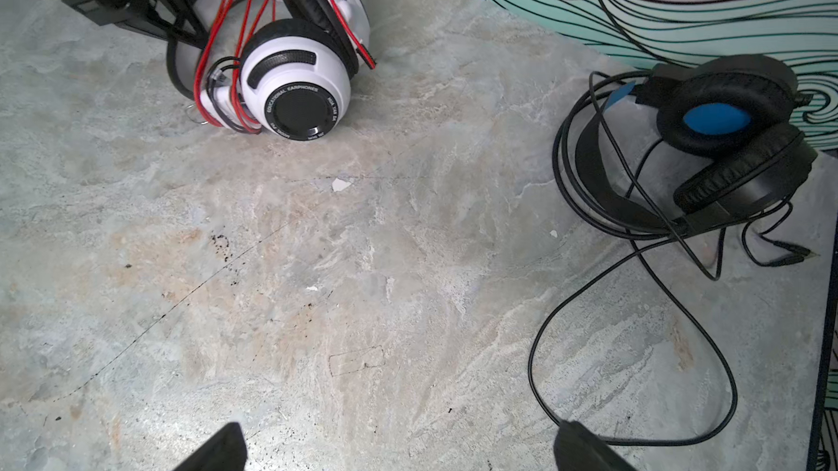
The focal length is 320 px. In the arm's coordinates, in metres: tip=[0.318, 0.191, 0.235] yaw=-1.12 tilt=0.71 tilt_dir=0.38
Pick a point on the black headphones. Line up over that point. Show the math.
Black headphones: at (723, 104)
Going straight down, the gripper lands at: (384, 370)
Gap right in the picture ≈ 0.340 m
Gap up in the picture ≈ 0.242 m
Picture right, in the arm's axes = (cos(yaw), sin(yaw)) = (cos(-1.12), sin(-1.12)) = (0.436, -0.900)
Picture up, in the arm's axes = (-sin(yaw), cos(yaw)) = (0.900, 0.436)
Move = gap right · picture right + gap up · picture up = 0.340 · (0.436, -0.900) + 0.242 · (0.900, 0.436) = (0.366, -0.200) m
Goal = tip + move = (0.318, 0.191) + (0.366, -0.200) = (0.684, -0.009) m
Distance to move = √(0.366² + (-0.200)²) = 0.417 m
Lined up before the move (within 0.02 m)? 0.417 ≥ 0.02, so no
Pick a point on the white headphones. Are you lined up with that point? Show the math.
White headphones: at (298, 65)
Going straight down, the gripper lands at: (384, 370)
Gap right in the picture ≈ -0.075 m
Gap up in the picture ≈ 0.241 m
Picture right, in the arm's axes = (cos(yaw), sin(yaw)) = (cos(-1.12), sin(-1.12)) = (0.436, -0.900)
Picture up, in the arm's axes = (-sin(yaw), cos(yaw)) = (0.900, 0.436)
Move = gap right · picture right + gap up · picture up = -0.075 · (0.436, -0.900) + 0.241 · (0.900, 0.436) = (0.184, 0.173) m
Goal = tip + move = (0.318, 0.191) + (0.184, 0.173) = (0.502, 0.364) m
Distance to move = √(0.184² + 0.173²) = 0.253 m
Lined up (within 0.02 m)? 0.253 ≥ 0.02, so no
